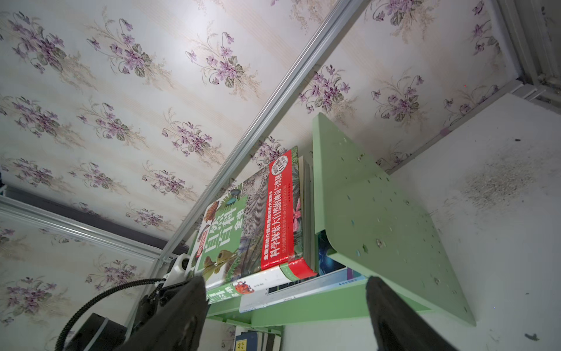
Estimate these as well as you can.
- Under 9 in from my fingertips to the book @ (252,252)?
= Yes.
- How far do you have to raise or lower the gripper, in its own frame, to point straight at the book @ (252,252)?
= 4.3 in down.
